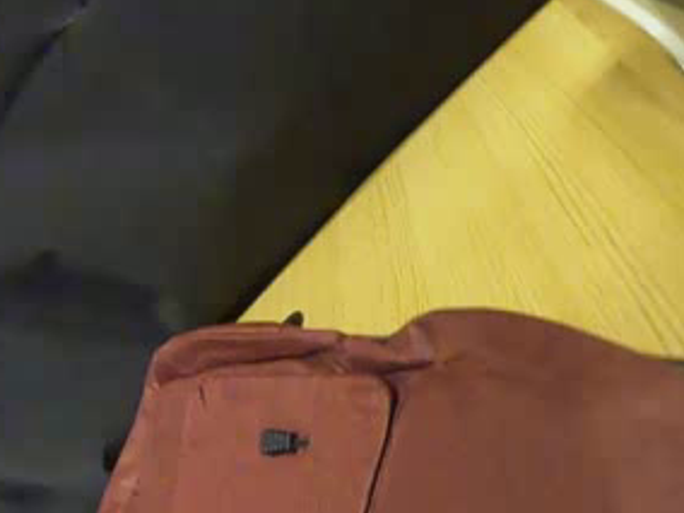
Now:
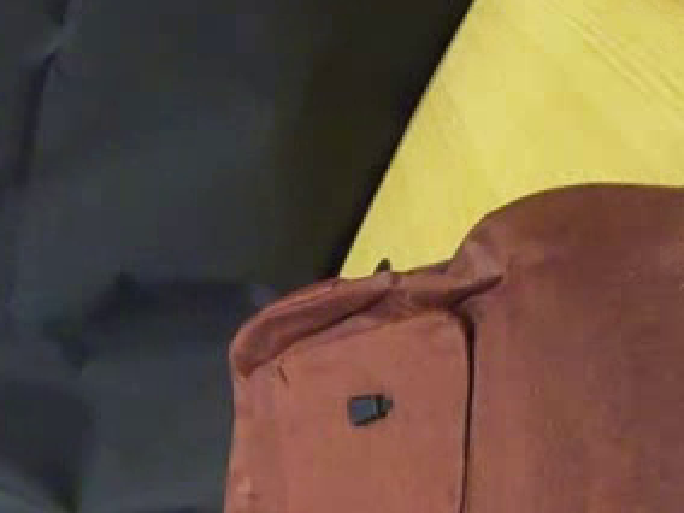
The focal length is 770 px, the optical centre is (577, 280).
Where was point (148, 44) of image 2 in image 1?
[152, 51]
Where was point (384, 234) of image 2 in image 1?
[303, 288]
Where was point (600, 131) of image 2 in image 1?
[532, 258]
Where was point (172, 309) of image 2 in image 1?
[80, 299]
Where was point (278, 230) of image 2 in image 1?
[203, 255]
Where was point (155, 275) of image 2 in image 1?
[74, 263]
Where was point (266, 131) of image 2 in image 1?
[225, 162]
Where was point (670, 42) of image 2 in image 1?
[618, 198]
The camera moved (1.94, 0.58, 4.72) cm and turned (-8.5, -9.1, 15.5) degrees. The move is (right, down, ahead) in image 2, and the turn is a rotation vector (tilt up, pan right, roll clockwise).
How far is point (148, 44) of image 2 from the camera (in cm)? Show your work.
In image 1: (152, 51)
Lens distortion: too large to triangulate
Depth: about 51.1 cm
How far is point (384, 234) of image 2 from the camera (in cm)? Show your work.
In image 1: (303, 288)
Lens distortion: too large to triangulate
Depth: about 66.5 cm
